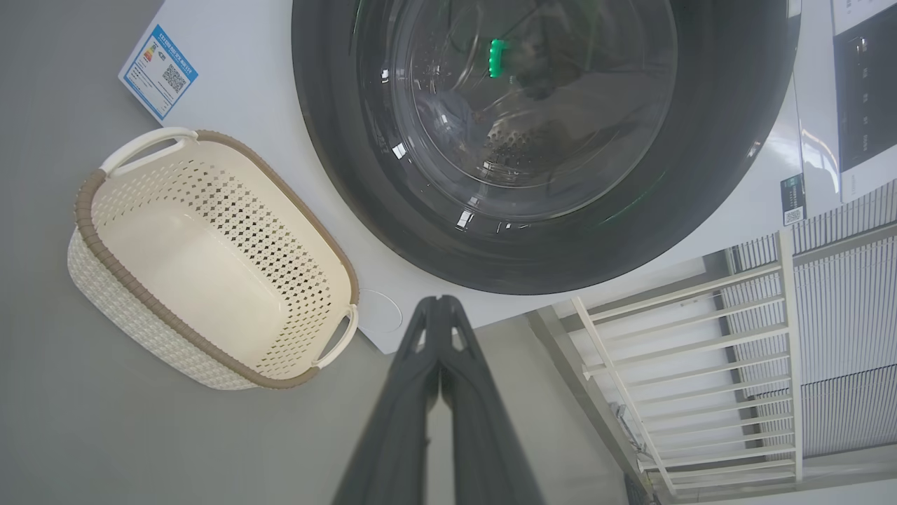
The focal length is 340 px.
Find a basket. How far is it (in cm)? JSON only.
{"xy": [210, 265], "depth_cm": 47.1}
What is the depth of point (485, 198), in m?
0.438
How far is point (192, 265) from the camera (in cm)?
45.0
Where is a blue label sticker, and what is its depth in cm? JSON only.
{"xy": [160, 76], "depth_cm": 41.4}
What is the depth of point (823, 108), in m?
0.311
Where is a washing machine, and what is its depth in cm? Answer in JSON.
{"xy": [530, 148], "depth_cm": 41.4}
